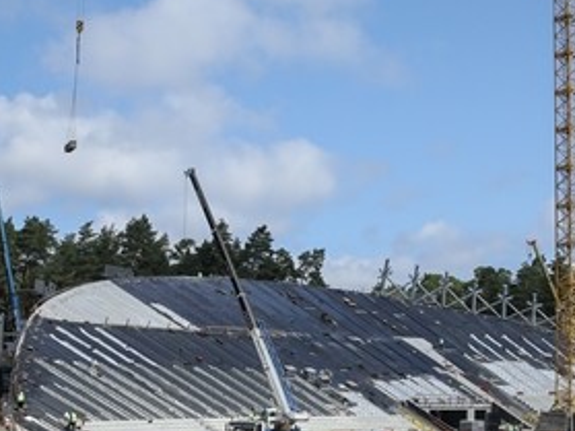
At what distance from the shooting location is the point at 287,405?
66.1 m

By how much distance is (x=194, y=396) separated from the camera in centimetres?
6341

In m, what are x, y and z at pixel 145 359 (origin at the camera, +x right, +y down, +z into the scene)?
(-9.12, 9.34, 66.20)

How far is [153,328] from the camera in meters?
72.0

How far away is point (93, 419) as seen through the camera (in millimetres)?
56659

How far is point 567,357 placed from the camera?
7576 centimetres

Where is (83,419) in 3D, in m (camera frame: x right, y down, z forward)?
(-11.09, 11.15, 55.90)

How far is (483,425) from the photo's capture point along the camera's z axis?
7285 centimetres

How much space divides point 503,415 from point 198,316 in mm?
24374

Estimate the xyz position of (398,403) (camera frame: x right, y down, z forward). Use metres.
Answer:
(7.86, 13.25, 71.64)

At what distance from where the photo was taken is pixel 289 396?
6741cm

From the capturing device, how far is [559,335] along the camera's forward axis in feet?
256

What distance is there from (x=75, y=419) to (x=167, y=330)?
719 inches

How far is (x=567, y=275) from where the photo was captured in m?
73.9
